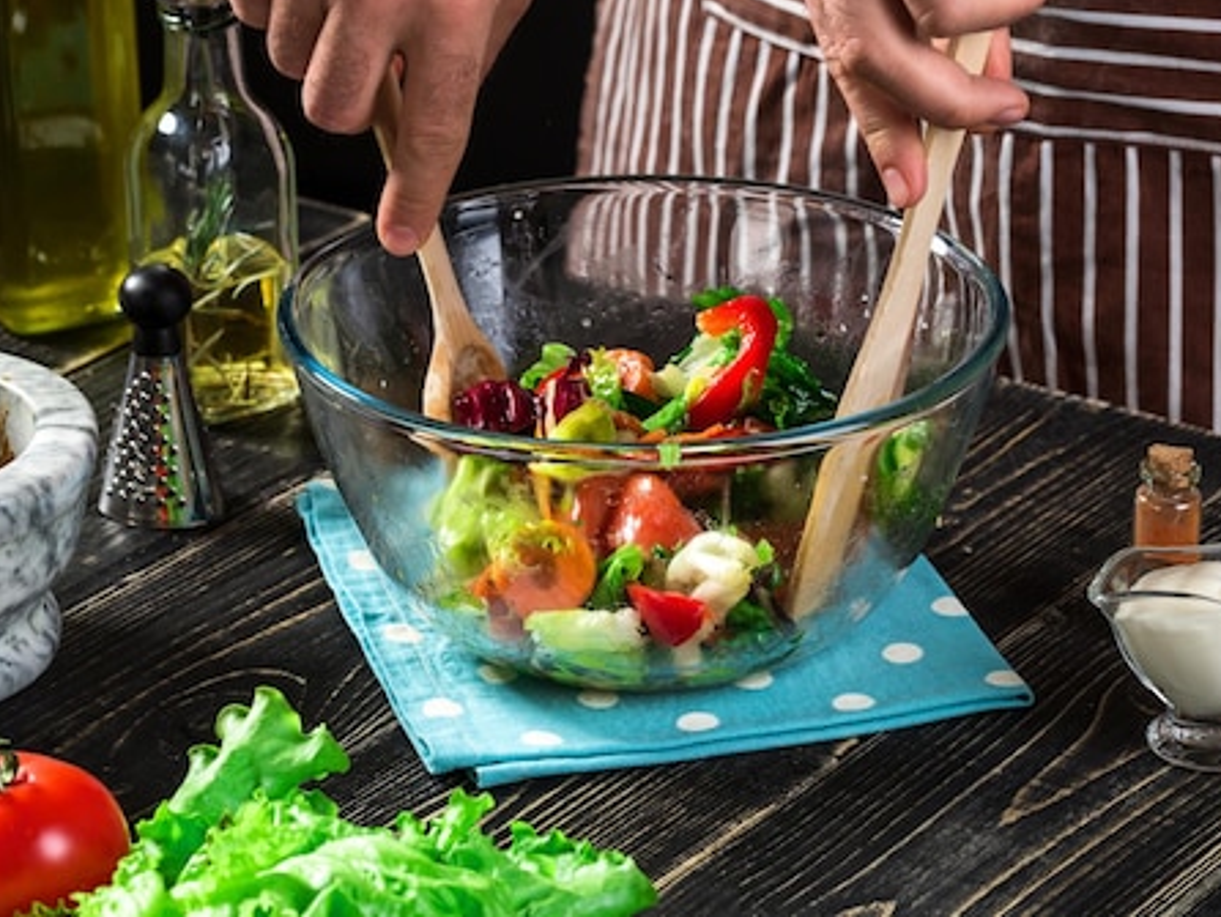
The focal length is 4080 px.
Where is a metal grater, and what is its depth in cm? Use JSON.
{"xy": [157, 417], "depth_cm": 144.7}
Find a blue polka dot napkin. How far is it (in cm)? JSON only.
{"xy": [655, 724], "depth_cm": 130.9}
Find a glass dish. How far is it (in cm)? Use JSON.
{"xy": [636, 305], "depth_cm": 148.7}
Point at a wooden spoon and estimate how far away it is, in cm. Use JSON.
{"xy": [442, 291], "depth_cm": 141.6}
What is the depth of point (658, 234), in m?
1.50
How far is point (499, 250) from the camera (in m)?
1.48
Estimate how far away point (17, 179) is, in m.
1.62
